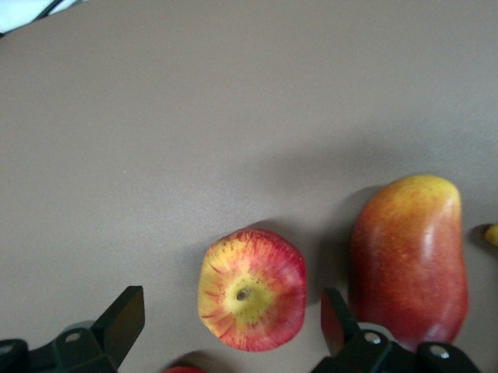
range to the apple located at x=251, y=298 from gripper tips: 1.1 cm.
